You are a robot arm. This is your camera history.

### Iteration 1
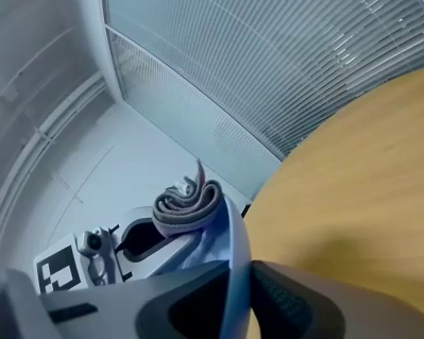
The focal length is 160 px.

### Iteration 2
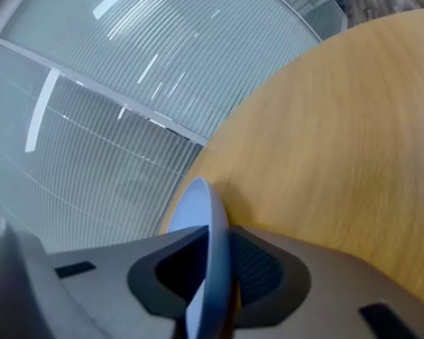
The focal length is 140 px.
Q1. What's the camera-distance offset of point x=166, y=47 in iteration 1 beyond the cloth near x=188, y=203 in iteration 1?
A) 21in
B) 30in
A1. B

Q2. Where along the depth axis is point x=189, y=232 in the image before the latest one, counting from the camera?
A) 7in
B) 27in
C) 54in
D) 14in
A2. A

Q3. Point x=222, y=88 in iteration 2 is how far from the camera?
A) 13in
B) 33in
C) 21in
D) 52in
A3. C

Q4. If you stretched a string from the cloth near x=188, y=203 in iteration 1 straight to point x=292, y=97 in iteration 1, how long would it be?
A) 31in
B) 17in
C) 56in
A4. A

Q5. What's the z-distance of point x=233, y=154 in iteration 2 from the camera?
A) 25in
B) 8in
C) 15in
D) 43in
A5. B

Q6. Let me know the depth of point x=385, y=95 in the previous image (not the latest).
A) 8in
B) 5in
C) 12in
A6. C

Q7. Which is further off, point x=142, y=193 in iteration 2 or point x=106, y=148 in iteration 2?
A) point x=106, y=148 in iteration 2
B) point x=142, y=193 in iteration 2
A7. B

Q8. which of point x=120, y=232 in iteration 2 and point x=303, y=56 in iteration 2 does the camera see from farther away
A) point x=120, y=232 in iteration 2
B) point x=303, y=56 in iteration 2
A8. A

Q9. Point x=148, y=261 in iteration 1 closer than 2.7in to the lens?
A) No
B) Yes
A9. A

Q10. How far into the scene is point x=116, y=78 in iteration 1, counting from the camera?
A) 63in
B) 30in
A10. A

